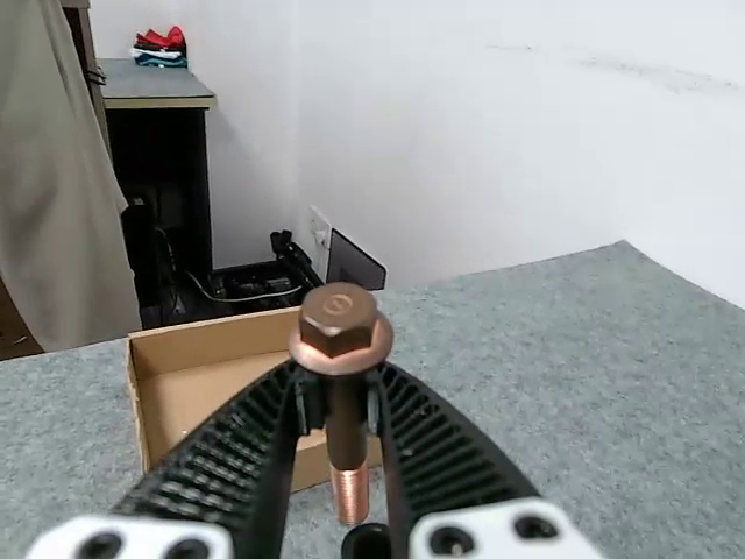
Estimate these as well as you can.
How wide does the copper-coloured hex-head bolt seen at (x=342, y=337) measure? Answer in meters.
0.022 m
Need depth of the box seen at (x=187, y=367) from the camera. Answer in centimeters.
44.6 cm
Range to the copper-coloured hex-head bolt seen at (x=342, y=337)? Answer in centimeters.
11.3 cm
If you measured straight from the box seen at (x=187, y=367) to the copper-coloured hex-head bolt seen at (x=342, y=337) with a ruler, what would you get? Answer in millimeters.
367 mm
